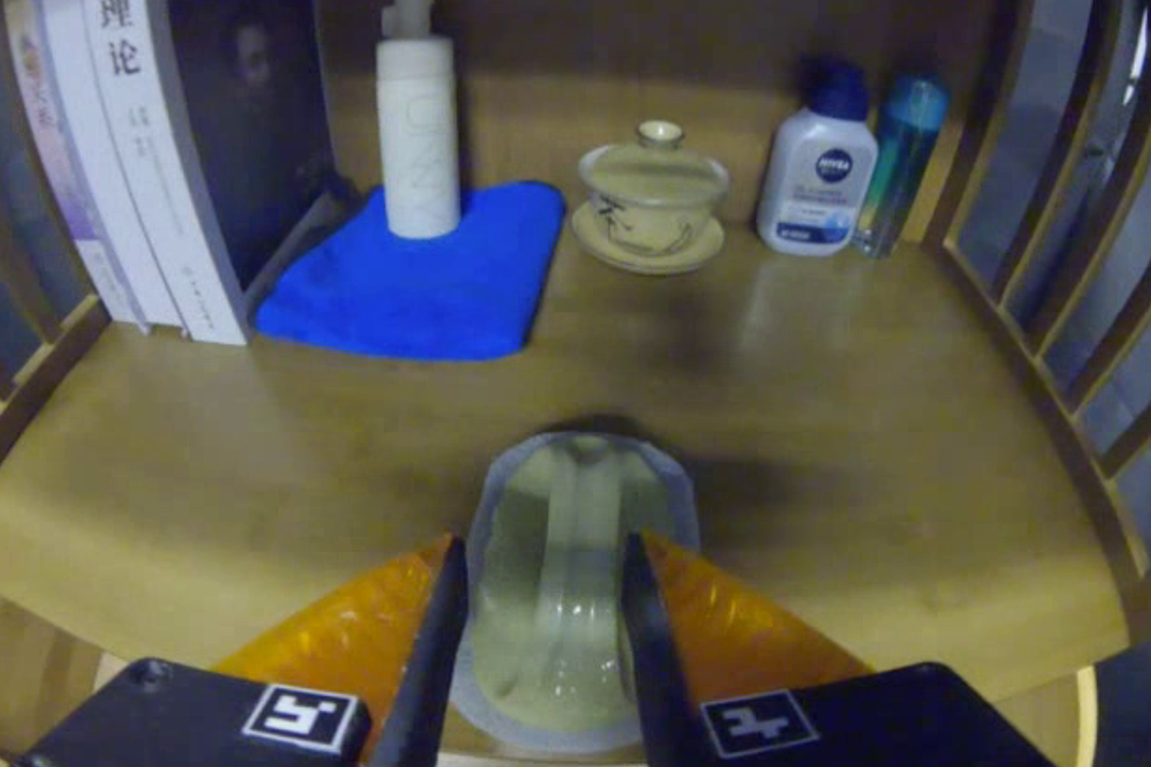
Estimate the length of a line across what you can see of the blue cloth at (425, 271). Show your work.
Actual span ≈ 13.5 cm
Edge pixels: (285, 271), (545, 271)
Apparent span = 545 - 285 = 260 px
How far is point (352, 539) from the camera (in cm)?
19.2
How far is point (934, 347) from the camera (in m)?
0.288
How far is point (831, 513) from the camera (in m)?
0.205
